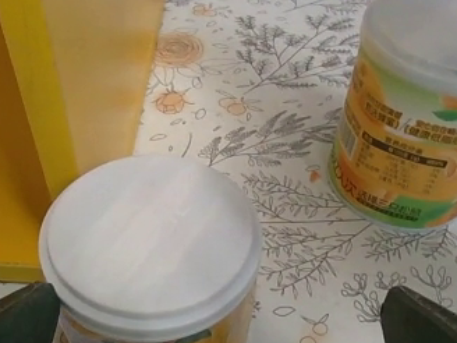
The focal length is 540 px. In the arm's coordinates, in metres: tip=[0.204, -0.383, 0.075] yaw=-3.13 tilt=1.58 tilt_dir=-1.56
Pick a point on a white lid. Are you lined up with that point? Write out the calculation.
White lid: pixel (151, 241)
Going straight down, the gripper lands at: (213, 302)
Offset right in the picture: about -0.018 m
Offset up in the picture: about 0.017 m
Picture right, in the arm's axes = (cos(yaw), sin(yaw)) = (cos(-3.13), sin(-3.13)) = (-1.000, -0.012)
Picture up, in the arm's axes = (-sin(yaw), cos(yaw)) = (0.012, -1.000)
Move = offset right * picture right + offset up * picture up = -0.018 * (-1.000, -0.012) + 0.017 * (0.012, -1.000) = (0.018, -0.017) m
Goal = tip + move = (0.204, -0.383) + (0.018, -0.017) = (0.222, -0.400) m
Length of the move = sqrt(0.018^2 + (-0.017)^2) = 0.025 m
Lined up (within 0.02 m)? 0.025 >= 0.02, so no
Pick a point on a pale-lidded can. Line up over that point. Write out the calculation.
Pale-lidded can: pixel (452, 63)
Going straight down, the gripper lands at: (213, 302)
Offset right in the picture: about 0.086 m
Offset up in the picture: about 0.096 m
Picture right, in the arm's axes = (cos(yaw), sin(yaw)) = (cos(-3.13), sin(-3.13)) = (-1.000, -0.012)
Picture up, in the arm's axes = (-sin(yaw), cos(yaw)) = (0.012, -1.000)
Move = offset right * picture right + offset up * picture up = 0.086 * (-1.000, -0.012) + 0.096 * (0.012, -1.000) = (-0.085, -0.097) m
Goal = tip + move = (0.204, -0.383) + (-0.085, -0.097) = (0.119, -0.480) m
Length of the move = sqrt((-0.085)^2 + (-0.097)^2) = 0.129 m
Lined up already (within 0.02 m)? 0.129 >= 0.02, so no
